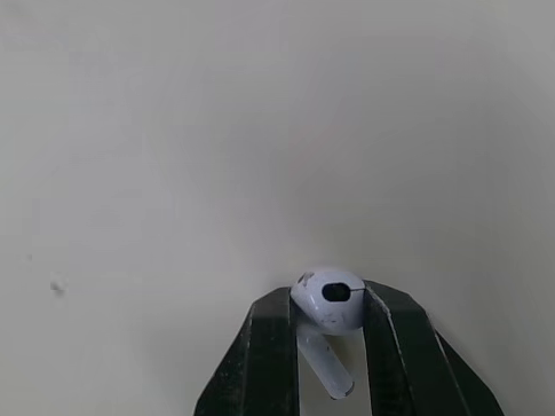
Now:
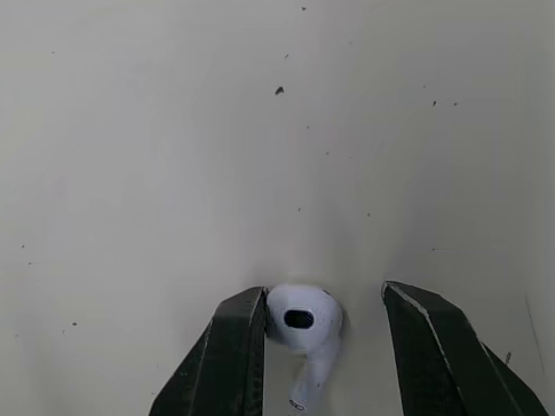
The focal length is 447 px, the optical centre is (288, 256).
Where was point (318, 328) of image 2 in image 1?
moved
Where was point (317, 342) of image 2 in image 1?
moved
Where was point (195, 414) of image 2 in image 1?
on the gripper
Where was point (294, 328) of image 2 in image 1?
moved
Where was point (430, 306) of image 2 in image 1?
on the gripper
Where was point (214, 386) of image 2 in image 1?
on the gripper
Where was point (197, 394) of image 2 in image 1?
on the gripper
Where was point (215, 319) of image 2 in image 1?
on the gripper
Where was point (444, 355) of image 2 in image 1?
on the gripper
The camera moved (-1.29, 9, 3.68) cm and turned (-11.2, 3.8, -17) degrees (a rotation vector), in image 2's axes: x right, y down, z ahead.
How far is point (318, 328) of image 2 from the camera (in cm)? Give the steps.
In image 1: it moved, so can't triangulate
Depth by eye ≈ 9.0 cm
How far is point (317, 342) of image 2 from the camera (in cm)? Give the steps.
In image 1: it moved, so can't triangulate
Depth by eye ≈ 9.2 cm
